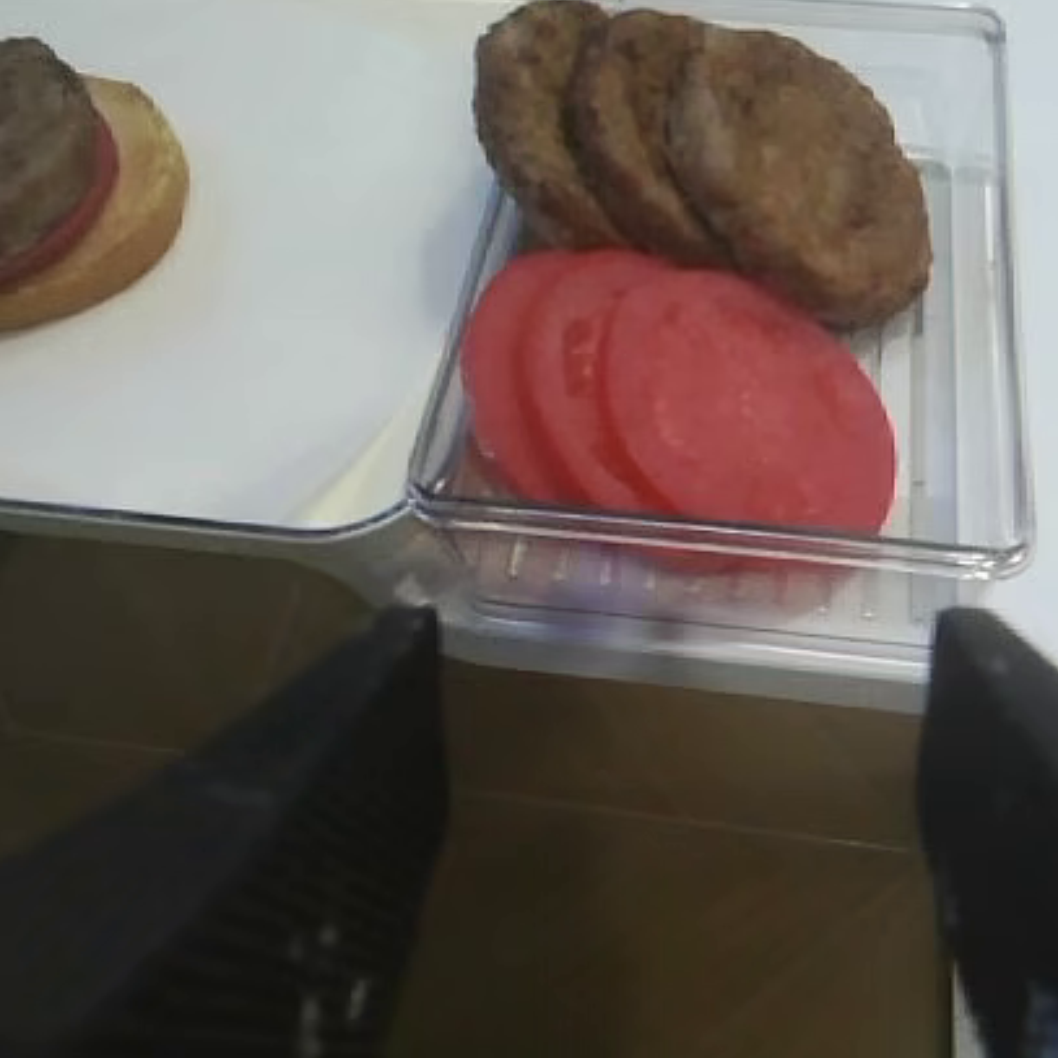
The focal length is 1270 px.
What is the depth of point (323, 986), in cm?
8.7
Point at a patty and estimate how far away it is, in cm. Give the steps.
Pixel: (783, 154)
Edges: (702, 42), (901, 308)
Size in pixels = sqrt((901 - 702)^2 + (308 - 42)^2) = 332 px
Physical size ≈ 8.9 cm
Distance from the camera = focal length * physical size / size in pixels = 1270 * 8.9 / 332 = 34.0 cm
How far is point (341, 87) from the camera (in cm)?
41.7
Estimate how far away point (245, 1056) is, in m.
0.072
